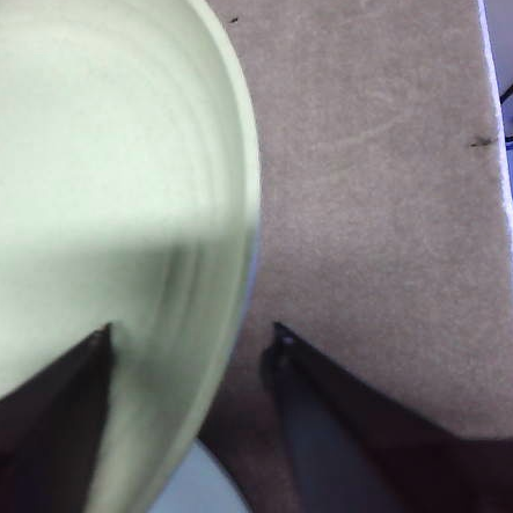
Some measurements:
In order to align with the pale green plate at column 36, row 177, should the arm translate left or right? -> left
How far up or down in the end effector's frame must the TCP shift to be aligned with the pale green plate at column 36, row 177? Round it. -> up by 3 cm
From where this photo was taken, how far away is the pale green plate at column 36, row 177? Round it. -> around 16 cm
